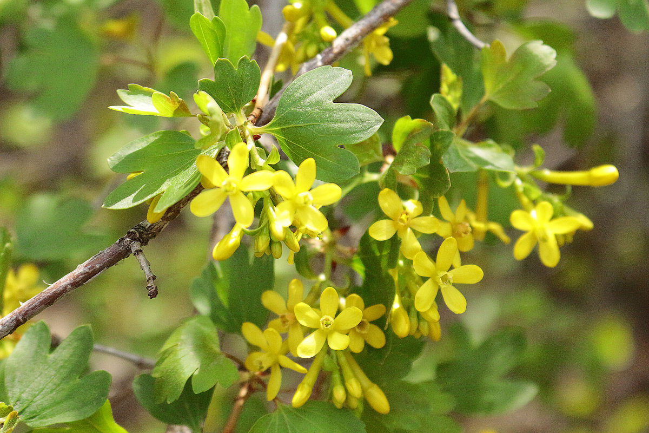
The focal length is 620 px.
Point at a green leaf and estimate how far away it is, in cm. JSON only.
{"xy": [322, 123], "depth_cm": 13.1}
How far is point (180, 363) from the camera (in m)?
0.149
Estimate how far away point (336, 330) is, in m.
0.139
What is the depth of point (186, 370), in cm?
14.8
